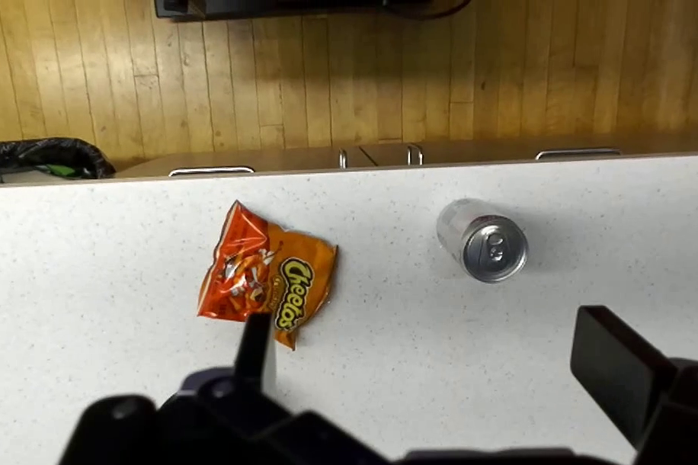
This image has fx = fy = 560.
**Would the can go between two walls 0.12 metres apart? Reply YES or NO.**
YES

**What's the range from the camera to the can? Tell me briefly.**
It's 0.459 metres away.

